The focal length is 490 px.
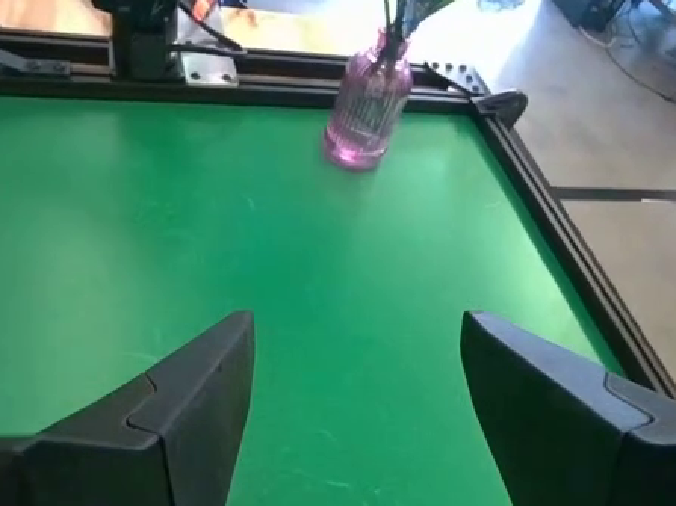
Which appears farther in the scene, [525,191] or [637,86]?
[637,86]

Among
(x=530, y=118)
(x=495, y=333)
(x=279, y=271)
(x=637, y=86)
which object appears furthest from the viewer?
(x=637, y=86)

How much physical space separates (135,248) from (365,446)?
21.5 centimetres

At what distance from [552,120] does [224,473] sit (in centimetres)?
255.9

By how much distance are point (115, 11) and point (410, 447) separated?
0.403 m

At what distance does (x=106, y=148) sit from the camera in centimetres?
40.7

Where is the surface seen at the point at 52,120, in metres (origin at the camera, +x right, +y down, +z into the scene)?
(-0.244, -0.114, 0.410)

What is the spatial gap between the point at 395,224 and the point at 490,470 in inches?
8.38

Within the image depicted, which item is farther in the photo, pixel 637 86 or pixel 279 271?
pixel 637 86

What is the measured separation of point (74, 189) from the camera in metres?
0.374

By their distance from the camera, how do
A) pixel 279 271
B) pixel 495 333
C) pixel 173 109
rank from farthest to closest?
pixel 173 109 > pixel 279 271 > pixel 495 333

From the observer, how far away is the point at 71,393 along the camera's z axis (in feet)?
0.944

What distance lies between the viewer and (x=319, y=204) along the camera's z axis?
1.430 ft

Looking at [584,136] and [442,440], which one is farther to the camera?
[584,136]

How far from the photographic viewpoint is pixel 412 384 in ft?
1.165

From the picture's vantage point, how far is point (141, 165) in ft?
1.333

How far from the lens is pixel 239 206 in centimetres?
41.0

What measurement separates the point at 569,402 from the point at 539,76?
2.841m

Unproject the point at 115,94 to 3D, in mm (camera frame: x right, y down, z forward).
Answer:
(-202, -144, 439)

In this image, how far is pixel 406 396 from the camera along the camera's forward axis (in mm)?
348

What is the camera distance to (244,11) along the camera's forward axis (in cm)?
59.2

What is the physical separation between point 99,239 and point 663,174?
2574 millimetres

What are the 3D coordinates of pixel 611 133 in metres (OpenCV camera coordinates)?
(1.321, -0.577, 2.390)
